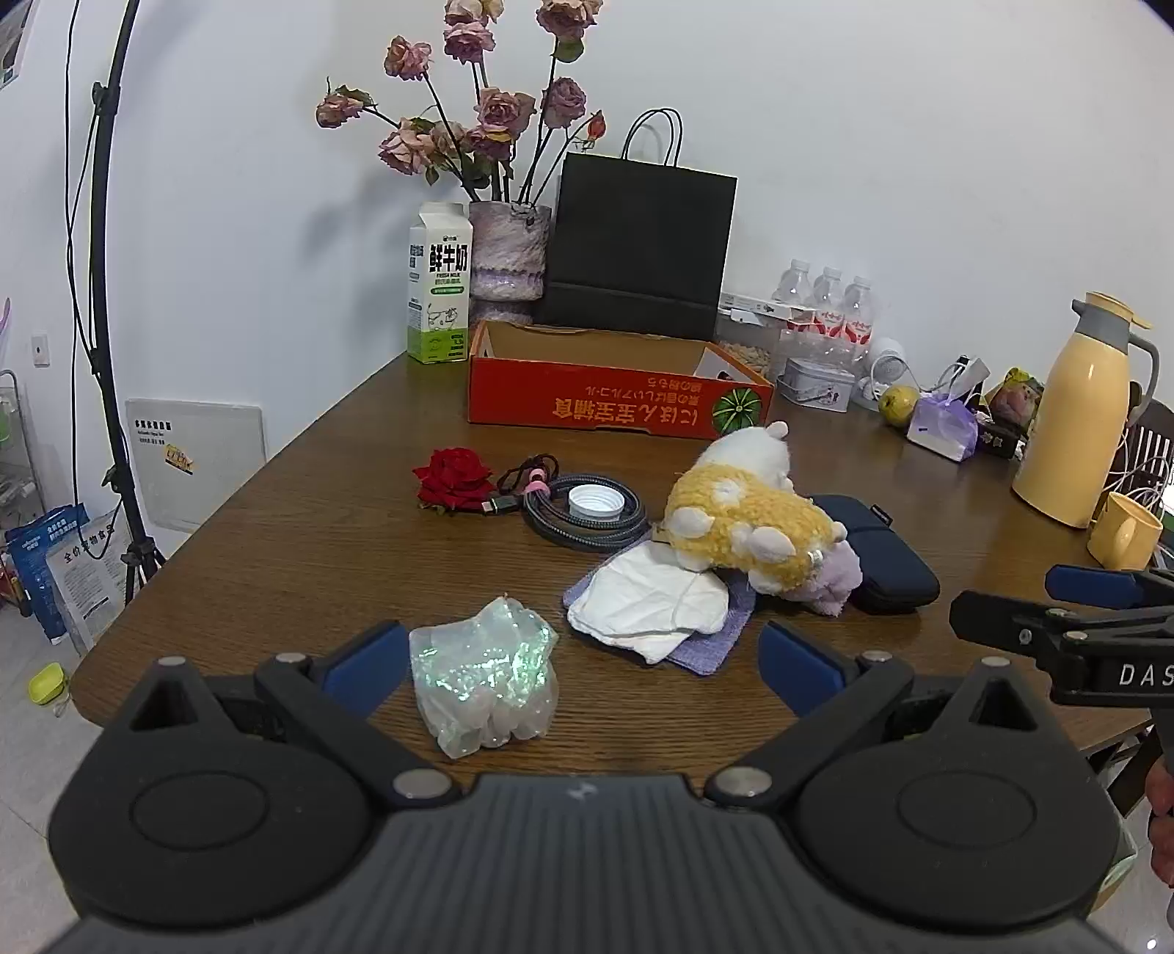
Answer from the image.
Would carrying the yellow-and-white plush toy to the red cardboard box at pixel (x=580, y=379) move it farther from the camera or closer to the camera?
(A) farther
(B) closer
(A) farther
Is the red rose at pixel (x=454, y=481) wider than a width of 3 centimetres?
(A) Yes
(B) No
(A) Yes
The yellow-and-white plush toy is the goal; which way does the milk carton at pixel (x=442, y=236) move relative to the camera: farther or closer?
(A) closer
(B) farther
(A) closer
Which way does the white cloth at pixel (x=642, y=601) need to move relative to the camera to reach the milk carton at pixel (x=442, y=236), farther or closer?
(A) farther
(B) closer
(A) farther
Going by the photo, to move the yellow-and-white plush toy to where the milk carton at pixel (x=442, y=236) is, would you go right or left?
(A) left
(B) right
(A) left
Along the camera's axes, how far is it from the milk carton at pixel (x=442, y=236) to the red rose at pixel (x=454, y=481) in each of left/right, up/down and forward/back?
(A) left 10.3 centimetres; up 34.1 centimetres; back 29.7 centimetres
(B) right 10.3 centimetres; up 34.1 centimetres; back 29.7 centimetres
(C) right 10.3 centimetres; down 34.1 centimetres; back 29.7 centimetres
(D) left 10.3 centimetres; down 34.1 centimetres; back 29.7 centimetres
(C) right 10.3 centimetres; down 34.1 centimetres; back 29.7 centimetres
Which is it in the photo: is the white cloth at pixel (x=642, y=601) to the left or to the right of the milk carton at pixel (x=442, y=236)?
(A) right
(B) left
(A) right
